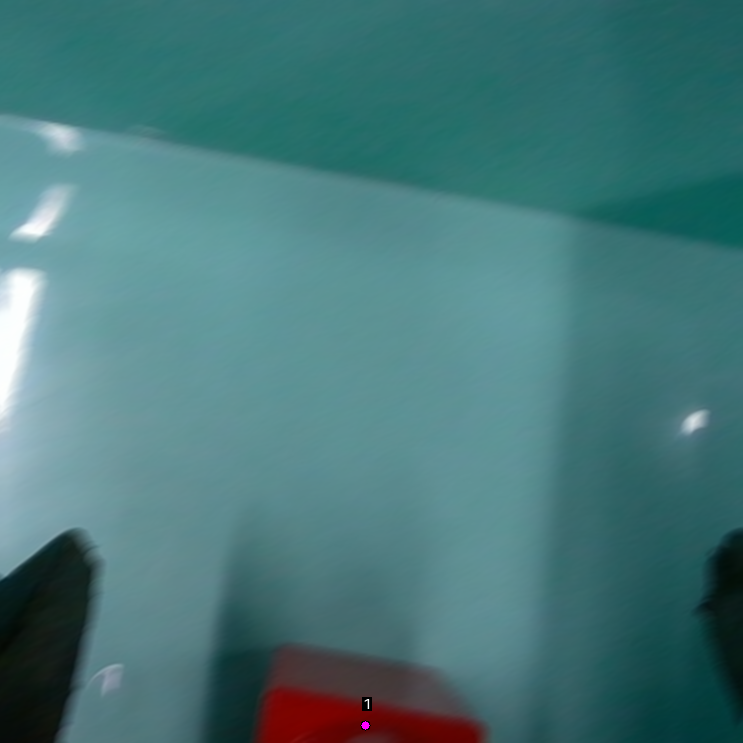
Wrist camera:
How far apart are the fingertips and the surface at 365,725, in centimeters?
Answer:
2.5
